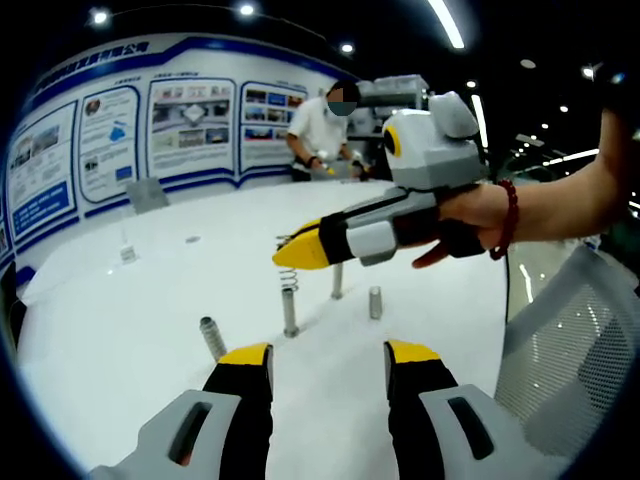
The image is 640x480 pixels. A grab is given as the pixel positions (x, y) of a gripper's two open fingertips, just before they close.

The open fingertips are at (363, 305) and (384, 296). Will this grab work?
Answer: No

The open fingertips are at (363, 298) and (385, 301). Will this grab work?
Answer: Yes

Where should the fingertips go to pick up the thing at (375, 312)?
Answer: [[359, 298], [389, 302]]

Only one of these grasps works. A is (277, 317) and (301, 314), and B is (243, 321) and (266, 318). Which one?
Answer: A

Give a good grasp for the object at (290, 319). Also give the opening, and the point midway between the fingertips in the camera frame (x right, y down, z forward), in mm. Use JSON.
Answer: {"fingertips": [[273, 315], [305, 312]], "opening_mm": 34, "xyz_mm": [-36, 71, 207]}

